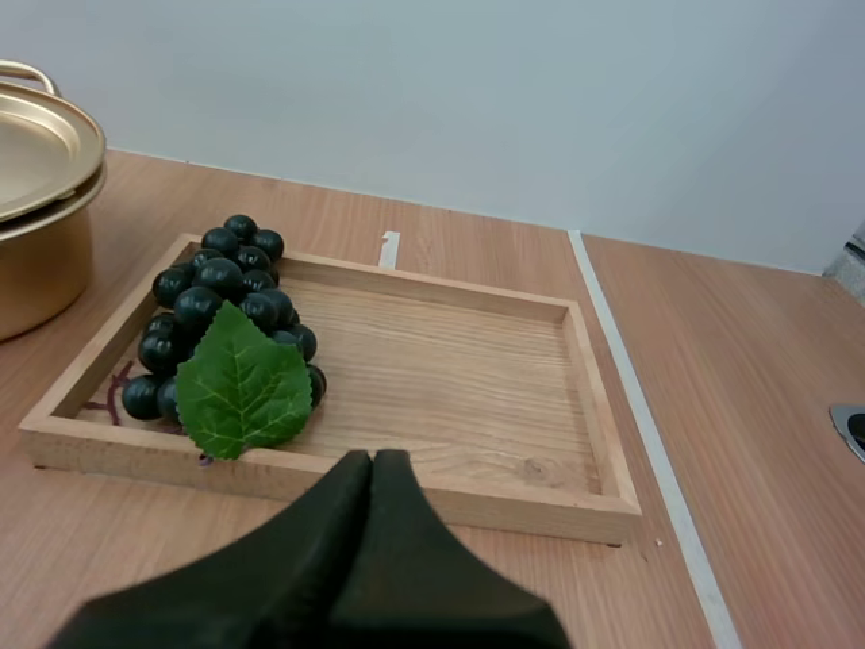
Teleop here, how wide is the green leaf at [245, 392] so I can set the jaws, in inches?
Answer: Just about 2.0 in.
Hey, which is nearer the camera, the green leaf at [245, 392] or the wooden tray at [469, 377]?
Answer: The green leaf, I think.
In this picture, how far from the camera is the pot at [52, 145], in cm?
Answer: The pot at [52, 145] sits about 28.8 cm away.
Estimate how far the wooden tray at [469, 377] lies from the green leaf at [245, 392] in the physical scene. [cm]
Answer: Looks like 13.0 cm.
